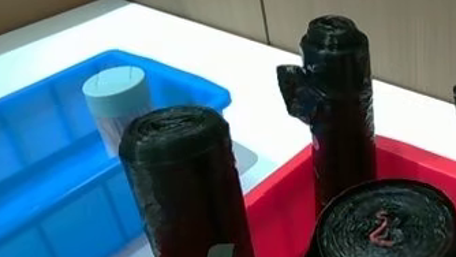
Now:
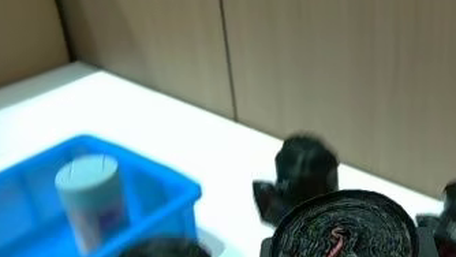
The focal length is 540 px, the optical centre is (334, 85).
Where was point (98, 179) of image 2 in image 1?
[126, 87]
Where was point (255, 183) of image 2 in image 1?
[280, 68]
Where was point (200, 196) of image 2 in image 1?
[229, 102]
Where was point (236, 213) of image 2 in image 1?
[268, 127]
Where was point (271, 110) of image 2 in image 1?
[302, 28]
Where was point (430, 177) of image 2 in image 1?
out of view
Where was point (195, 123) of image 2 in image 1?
[227, 47]
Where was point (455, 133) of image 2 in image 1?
out of view
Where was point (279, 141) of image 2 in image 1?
hidden
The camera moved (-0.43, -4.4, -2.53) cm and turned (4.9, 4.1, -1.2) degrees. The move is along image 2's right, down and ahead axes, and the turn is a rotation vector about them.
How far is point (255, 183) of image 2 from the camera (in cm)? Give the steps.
Match in image 1: (280, 68)
Lens distortion: small
Corrected for the turn = (280, 68) rotated by (-4.9, -4.1, 1.2) degrees = (240, 113)
Shift in y = 113 - 183 = -70 px
Pixels from centre = 113 - 85 = 28 px
Depth = (focal length * move down - pixels from centre * move ahead) / shift = (540 * (-4.4) - 28 * (-2.53)) / (-70) = (-2376 - (-70.84)) / (-70) = -2305.16 / (-70) = 32.9 cm
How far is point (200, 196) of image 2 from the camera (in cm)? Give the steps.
Match in image 1: (229, 102)
Lens distortion: small
Corrected for the turn = (229, 102) rotated by (-4.9, -4.1, 1.2) degrees = (187, 146)
Shift in y = 146 - 196 = -50 px
Pixels from centre = 146 - 85 = 61 px
Depth = (focal length * move down - pixels from centre * move ahead) / shift = (540 * (-4.4) - 61 * (-2.53)) / (-50) = (-2376 - (-154.33)) / (-50) = -2221.67 / (-50) = 44.4 cm
